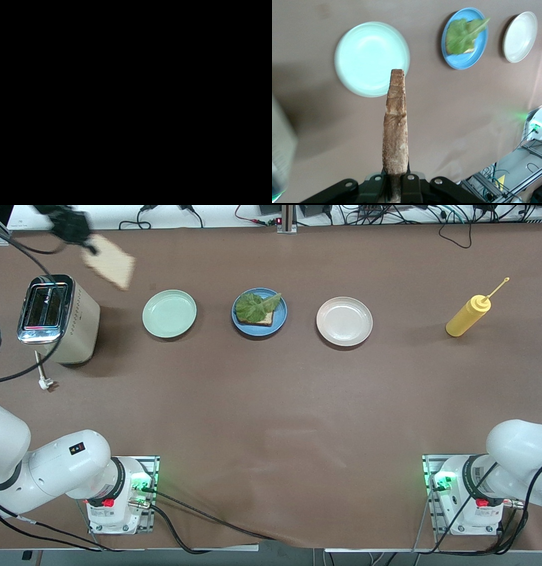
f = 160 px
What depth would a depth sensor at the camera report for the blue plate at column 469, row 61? Around 61.0 cm.
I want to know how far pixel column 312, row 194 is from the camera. Around 53.5 cm.
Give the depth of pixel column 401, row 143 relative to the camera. Around 12.4 cm.
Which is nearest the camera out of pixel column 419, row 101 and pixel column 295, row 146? Pixel column 295, row 146.
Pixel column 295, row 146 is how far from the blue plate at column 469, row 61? Around 62.0 cm.
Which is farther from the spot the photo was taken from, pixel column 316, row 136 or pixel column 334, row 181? Pixel column 334, row 181.
